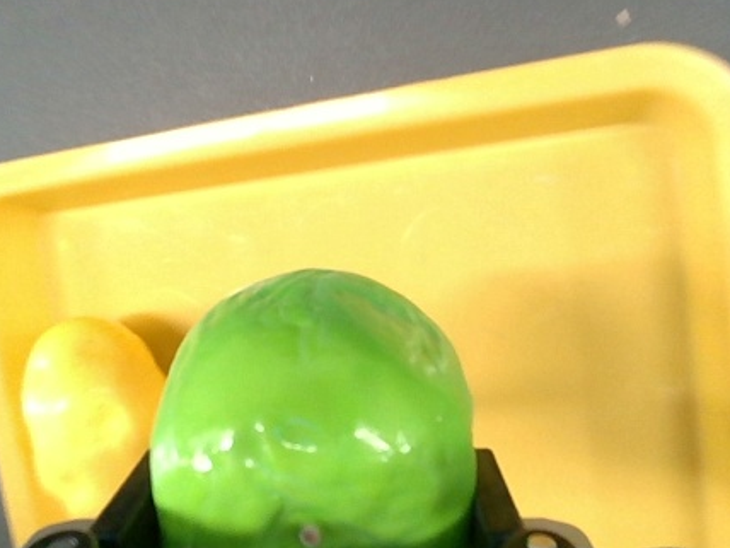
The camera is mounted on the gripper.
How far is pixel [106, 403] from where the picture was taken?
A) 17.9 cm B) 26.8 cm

B)

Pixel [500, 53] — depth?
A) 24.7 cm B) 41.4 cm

A)

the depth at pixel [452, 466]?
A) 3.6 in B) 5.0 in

B)

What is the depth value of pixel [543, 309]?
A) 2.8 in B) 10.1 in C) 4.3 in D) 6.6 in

B)

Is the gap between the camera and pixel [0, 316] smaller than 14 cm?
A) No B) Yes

A)

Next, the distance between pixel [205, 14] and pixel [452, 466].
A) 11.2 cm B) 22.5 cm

B)

